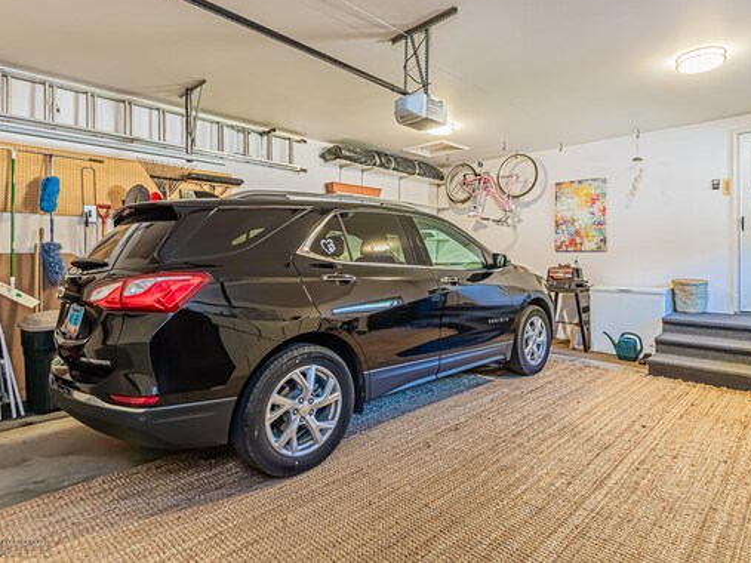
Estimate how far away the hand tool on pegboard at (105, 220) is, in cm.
391.4
